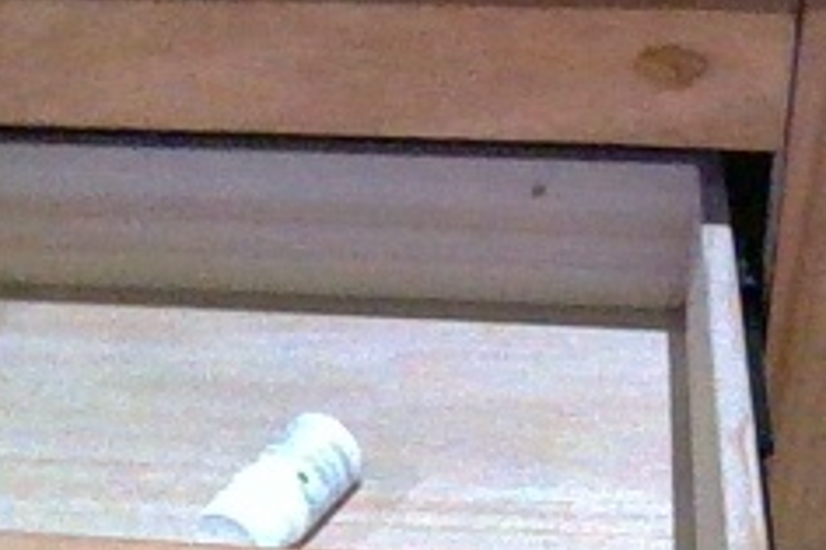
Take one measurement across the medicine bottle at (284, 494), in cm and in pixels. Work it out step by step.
True span ≈ 3.2 cm
Edges: (248, 458), (317, 528)
Span in the image = √((317 - 248)² + (528 - 458)²) = 98 px
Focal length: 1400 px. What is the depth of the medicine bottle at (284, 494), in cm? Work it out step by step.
Distance from the camera = focal length × true span / span in the image = 1400 × 3.2 / 98 = 45.7 cm
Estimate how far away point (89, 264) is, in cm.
59.1
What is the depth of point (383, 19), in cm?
45.7
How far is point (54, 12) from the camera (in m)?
0.467
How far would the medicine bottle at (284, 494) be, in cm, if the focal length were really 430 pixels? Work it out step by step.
Distance from the camera = focal length × true span / span in the image = 430 × 3.2 / 98 = 14.0 cm
